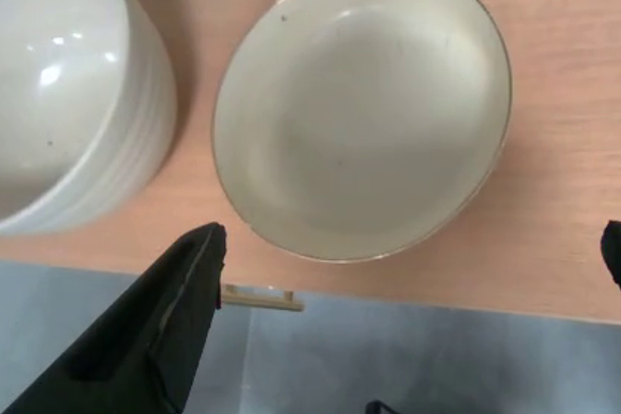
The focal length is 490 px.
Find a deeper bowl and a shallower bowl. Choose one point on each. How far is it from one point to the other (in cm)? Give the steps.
Deeper bowl: at (29, 98), depth ≈ 29.5 cm
Shallower bowl: at (364, 116), depth ≈ 26.1 cm
Difference in the image plane ≈ 20.5 cm
Depth difference = 29.5 - 26.1 = 3.4 cm
Straight-line distance = √(difference in the image plane² + depth difference²) = √(20.5² + 3.4²) = 20.8 cm
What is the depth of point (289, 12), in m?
0.274
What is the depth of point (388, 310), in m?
1.030
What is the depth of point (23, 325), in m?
0.599
